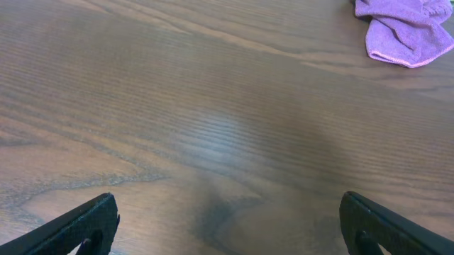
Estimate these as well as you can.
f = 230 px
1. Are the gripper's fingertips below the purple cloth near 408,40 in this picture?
yes
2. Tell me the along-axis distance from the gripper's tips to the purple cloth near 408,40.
approx. 27.0 centimeters
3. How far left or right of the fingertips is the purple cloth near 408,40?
25.5 centimeters right
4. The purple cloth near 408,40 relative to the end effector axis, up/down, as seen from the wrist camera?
4.9 centimeters up
